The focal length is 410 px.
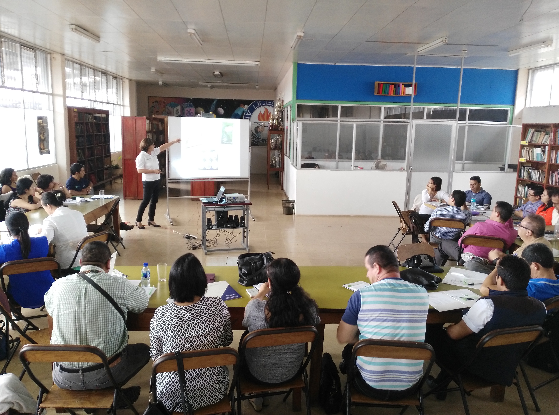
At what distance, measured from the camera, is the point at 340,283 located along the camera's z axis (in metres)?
2.88

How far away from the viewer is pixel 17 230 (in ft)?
10.6

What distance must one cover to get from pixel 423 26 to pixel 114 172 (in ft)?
35.2

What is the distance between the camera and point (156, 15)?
540cm

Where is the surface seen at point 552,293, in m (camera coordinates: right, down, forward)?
(1.75, 0.55, 2.62)

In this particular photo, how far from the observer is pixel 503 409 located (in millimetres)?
2705

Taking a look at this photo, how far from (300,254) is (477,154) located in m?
5.31

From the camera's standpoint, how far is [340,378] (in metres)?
2.88

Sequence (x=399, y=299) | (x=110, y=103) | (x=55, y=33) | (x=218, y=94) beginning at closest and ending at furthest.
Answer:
(x=399, y=299) → (x=55, y=33) → (x=110, y=103) → (x=218, y=94)

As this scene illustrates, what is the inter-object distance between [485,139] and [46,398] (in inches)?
359

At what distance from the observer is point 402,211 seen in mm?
6383

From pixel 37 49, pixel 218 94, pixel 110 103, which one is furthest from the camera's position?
pixel 218 94

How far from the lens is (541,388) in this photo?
9.66 feet

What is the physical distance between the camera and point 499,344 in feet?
6.84

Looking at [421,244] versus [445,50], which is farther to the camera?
[445,50]

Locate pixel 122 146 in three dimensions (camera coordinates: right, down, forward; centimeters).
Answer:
(-379, -147, 988)

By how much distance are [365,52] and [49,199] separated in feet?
19.5

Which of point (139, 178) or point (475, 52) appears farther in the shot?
point (139, 178)

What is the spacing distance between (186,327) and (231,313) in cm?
57

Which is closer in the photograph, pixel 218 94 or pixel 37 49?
pixel 37 49

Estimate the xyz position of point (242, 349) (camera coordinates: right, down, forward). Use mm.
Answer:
(-181, 698, 2018)

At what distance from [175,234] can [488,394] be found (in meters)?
5.17

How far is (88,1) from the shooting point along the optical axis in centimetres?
488
